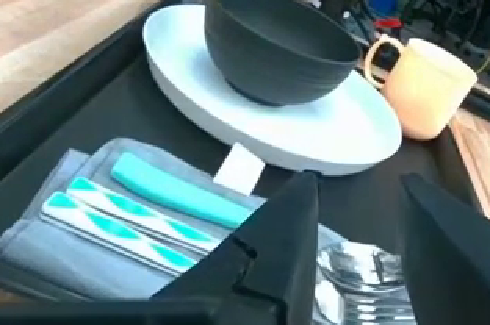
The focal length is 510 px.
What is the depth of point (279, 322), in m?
0.061
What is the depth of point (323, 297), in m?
0.302
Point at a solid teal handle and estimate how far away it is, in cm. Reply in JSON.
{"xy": [168, 191], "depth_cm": 31.0}
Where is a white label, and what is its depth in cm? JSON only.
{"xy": [240, 171], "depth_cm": 35.4}
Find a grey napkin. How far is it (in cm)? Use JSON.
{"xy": [49, 250], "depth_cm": 23.3}
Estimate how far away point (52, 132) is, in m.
0.321
